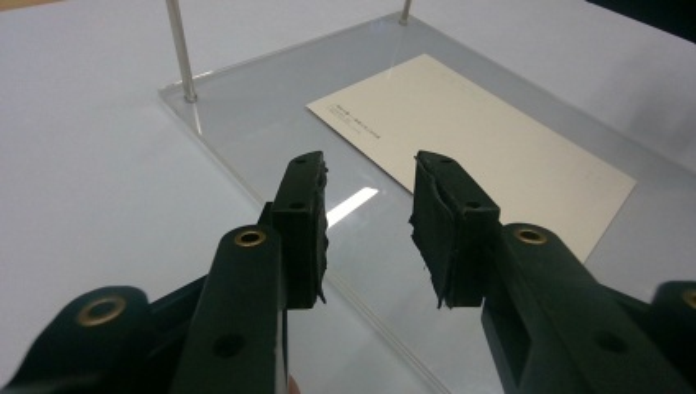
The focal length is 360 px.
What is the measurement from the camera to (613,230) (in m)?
0.206

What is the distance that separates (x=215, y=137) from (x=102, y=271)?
0.310 feet

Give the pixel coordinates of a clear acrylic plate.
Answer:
[261,105]

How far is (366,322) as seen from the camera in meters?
0.151

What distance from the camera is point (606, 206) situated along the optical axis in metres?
0.218

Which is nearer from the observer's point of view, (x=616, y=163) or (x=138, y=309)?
(x=138, y=309)

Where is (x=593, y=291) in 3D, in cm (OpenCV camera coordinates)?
(4.2, 1.6, 6.1)

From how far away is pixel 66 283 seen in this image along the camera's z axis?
0.145 meters

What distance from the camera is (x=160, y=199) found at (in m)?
0.178

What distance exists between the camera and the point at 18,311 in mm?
136

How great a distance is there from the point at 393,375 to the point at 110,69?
0.257 meters

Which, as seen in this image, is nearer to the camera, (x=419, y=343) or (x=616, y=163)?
(x=419, y=343)

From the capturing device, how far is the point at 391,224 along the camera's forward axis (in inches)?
7.36

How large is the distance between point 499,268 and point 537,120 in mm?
233

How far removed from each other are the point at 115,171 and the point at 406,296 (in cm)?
16.1

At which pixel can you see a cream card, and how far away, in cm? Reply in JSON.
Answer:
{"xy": [485, 140], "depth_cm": 24.3}

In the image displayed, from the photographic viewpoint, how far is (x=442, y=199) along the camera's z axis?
9.0 centimetres

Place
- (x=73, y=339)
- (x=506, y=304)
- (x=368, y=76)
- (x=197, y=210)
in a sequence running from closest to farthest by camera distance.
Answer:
(x=73, y=339), (x=506, y=304), (x=197, y=210), (x=368, y=76)

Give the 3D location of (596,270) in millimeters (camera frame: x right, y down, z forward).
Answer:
(131, 38, 186)
